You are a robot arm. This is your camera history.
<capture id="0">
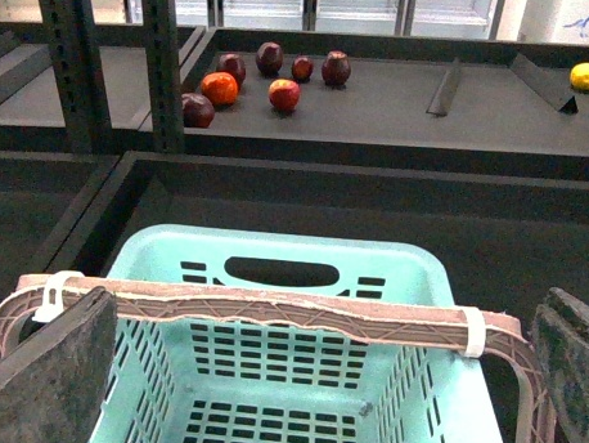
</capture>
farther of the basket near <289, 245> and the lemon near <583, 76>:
The lemon.
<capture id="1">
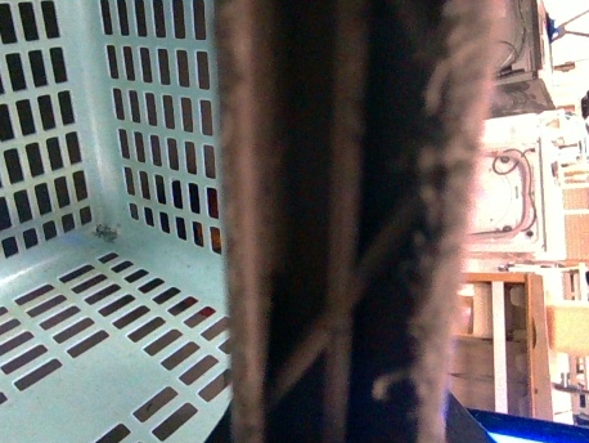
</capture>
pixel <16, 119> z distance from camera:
0.29 m.
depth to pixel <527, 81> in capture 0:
1.42 m.
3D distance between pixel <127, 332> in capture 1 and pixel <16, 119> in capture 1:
0.14 m.
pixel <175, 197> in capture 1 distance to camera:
0.33 m.
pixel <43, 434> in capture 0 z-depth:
0.08 m.
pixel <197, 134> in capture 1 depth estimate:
0.30 m.
